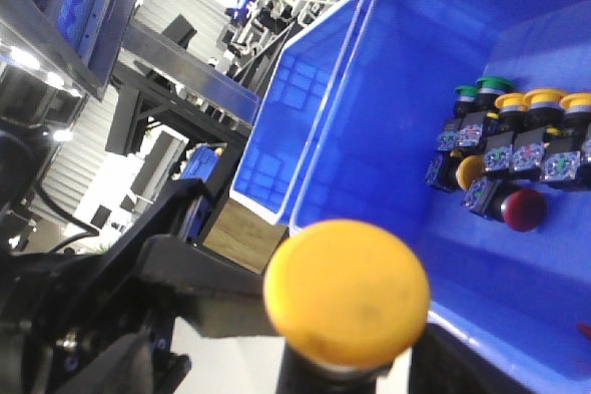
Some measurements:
Please say distance from gripper finger tip until the crate at <512, 291>. Reply in plain English.
From the fingertips, the distance to the crate at <512, 291> comes to 0.385 m.
